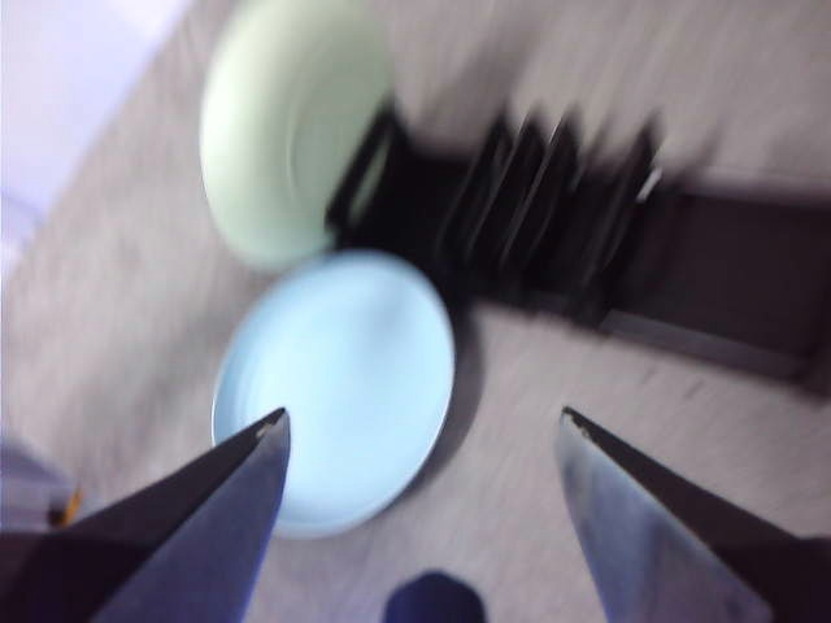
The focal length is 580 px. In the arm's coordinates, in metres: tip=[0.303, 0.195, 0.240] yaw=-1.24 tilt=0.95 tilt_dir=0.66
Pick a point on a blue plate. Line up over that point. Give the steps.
Blue plate: at (339, 382)
Where the gripper would land: (599, 550)
Gap right in the picture ≈ -0.176 m
Gap up in the picture ≈ 0.124 m
Picture right, in the arm's axes = (cos(yaw), sin(yaw)) = (cos(-1.24), sin(-1.24)) = (0.325, -0.946)
Picture up, in the arm's axes = (-sin(yaw), cos(yaw)) = (0.946, 0.325)
Move = gap right × picture right + gap up × picture up = -0.176 × (0.325, -0.946) + 0.124 × (0.946, 0.325) = (0.060, 0.207) m
Target = tip + move = (0.303, 0.195) + (0.060, 0.207) = (0.363, 0.402) m
Distance to move = √(0.060² + 0.207²) = 0.216 m
Lined up before moving (within 0.02 m)? 0.216 ≥ 0.02, so no
